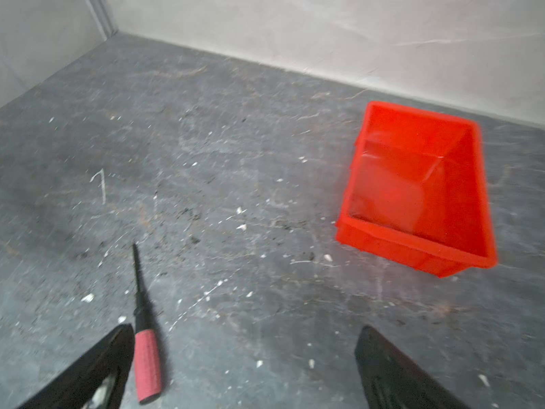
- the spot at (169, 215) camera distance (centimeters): 30
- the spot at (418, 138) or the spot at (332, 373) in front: spot at (332, 373)
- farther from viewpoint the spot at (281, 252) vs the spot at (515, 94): spot at (515, 94)
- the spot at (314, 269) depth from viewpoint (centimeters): 27
